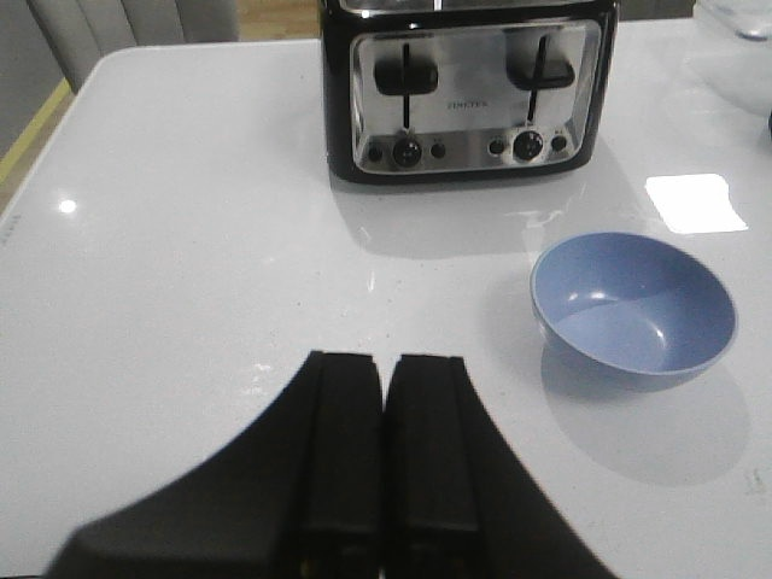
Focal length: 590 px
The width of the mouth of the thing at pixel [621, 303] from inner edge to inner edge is 13 cm.
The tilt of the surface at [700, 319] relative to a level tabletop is 66°.
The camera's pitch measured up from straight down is 43°.
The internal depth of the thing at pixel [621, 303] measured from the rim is 5 cm.
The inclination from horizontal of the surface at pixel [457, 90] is 90°.
